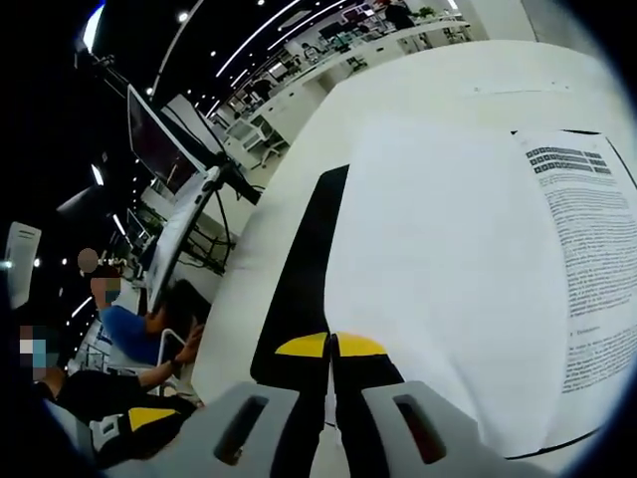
Tell me the distance from the camera to the lifted page at pixel (448, 249). Answer: Close to 15.0 cm.
Work out how far pixel (384, 254) is from the camera's viewpoint. Answer: Roughly 18.8 cm.
how far apart the lifted page at pixel (448, 249) and pixel (411, 306) Answer: It comes to 5.5 cm.
Pixel (411, 306): less than 6.6 cm from camera? Reply YES or NO. Answer: NO.
